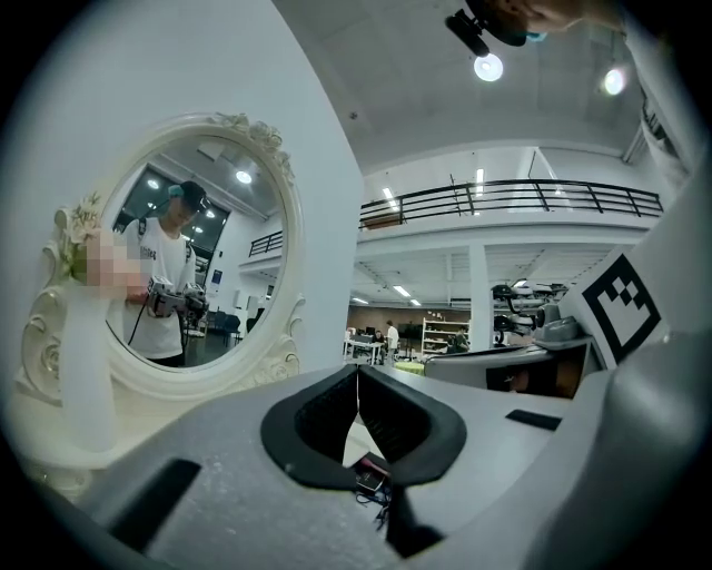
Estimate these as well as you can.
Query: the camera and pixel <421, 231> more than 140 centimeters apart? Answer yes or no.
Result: Yes
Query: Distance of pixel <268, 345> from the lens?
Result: Approximately 39 centimeters.
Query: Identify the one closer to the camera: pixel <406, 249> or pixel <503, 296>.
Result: It looks like pixel <503, 296> is nearer.
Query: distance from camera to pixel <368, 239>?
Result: Around 301 centimeters.
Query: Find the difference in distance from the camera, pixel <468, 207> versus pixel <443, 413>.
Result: Looks like 246 centimeters.
